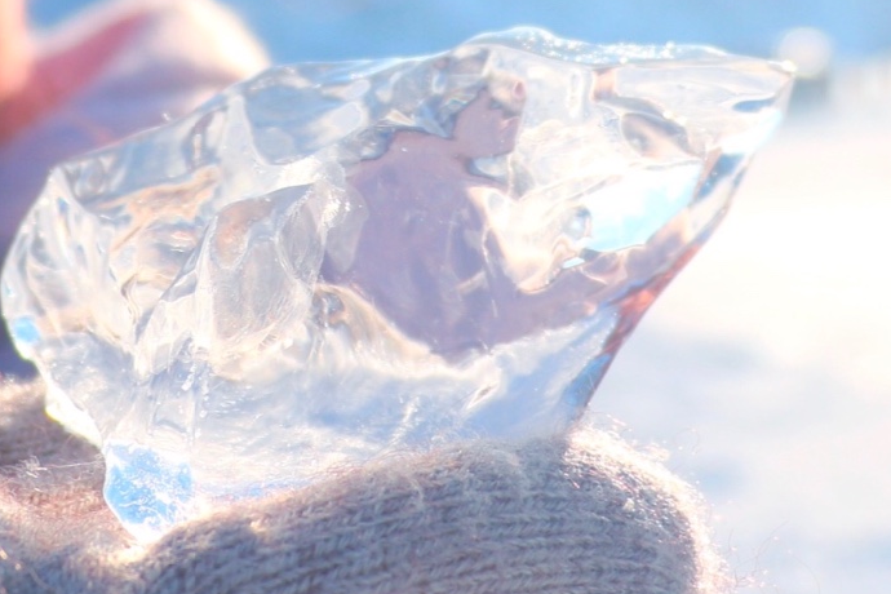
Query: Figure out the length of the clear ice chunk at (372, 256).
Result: 10.3 cm.
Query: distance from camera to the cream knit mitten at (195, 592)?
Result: 20.0 cm.
